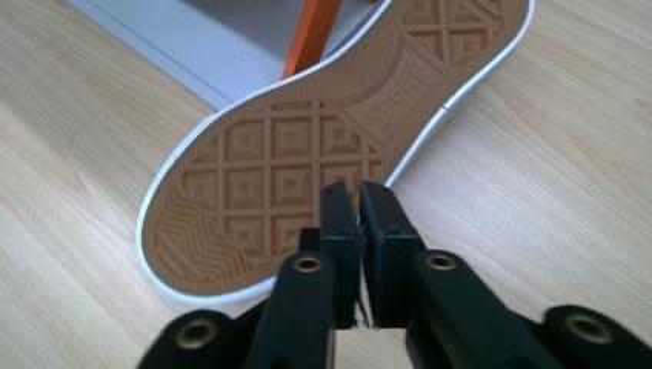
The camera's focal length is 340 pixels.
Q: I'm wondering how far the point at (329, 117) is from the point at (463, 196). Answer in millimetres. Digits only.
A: 106
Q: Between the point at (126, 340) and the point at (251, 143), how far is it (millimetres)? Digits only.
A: 135
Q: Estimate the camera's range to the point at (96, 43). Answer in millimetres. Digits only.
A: 257
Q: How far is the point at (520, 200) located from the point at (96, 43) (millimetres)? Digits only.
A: 328
